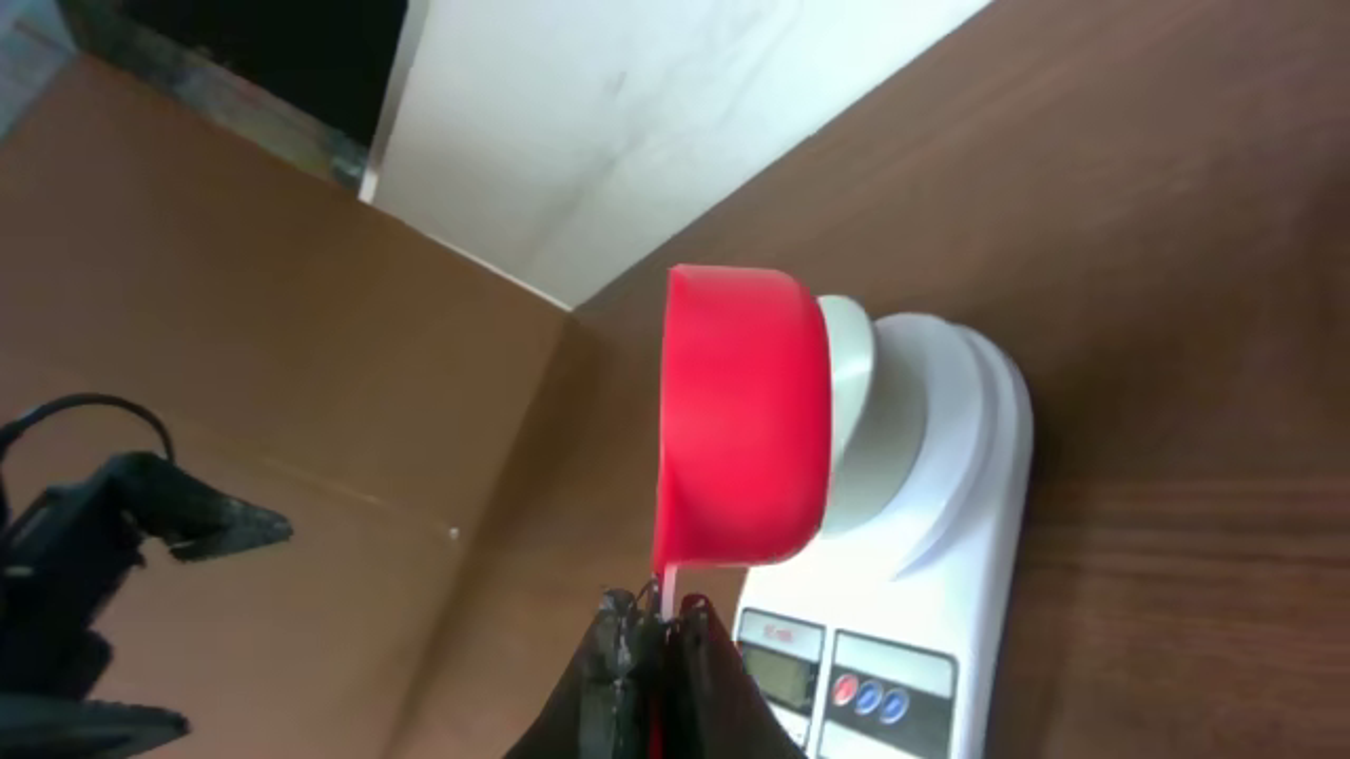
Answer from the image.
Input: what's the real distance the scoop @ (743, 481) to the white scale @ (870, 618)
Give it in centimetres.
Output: I get 22.6 cm.
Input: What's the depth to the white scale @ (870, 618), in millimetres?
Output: Looks like 298 mm.
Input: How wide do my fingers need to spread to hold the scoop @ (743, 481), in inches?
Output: 1.1 in or so.
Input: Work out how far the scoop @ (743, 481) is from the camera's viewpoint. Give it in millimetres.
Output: I'd estimate 105 mm.
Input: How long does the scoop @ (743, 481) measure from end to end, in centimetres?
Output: I'd guess 5.0 cm.
